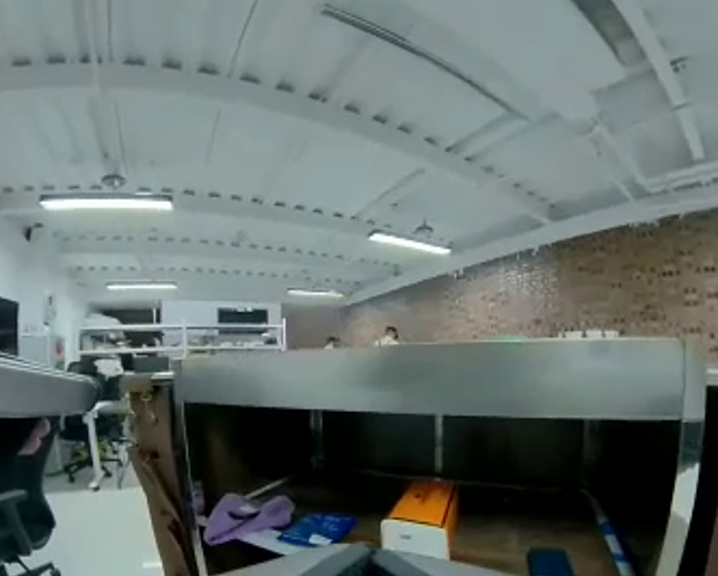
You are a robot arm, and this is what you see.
lens-to-pixel 269,401 distance (cm) ... 43
estimated depth of the orange box located at 427,516 (cm) ... 36
viewer distance to pixel 351,128 (cm) ... 242
